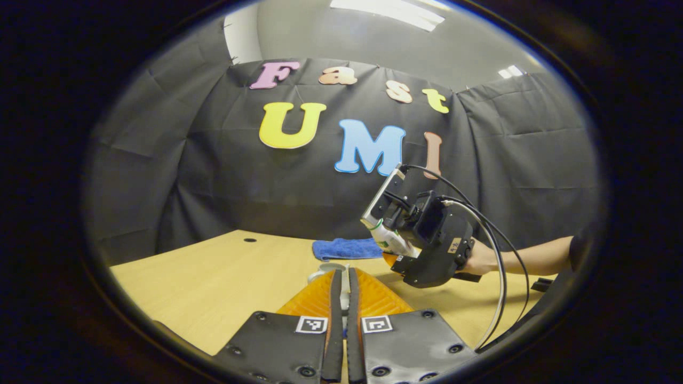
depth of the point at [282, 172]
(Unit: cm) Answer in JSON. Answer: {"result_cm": 78.3}
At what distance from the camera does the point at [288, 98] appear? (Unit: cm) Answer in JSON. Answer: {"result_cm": 80.2}
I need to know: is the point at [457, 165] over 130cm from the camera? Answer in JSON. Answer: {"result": false}
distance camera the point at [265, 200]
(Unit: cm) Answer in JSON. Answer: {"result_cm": 77.1}
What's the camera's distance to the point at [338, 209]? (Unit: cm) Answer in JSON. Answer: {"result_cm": 82.2}
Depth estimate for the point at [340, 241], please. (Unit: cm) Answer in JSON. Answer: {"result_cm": 71.8}
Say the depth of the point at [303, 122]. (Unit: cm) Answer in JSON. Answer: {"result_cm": 80.5}
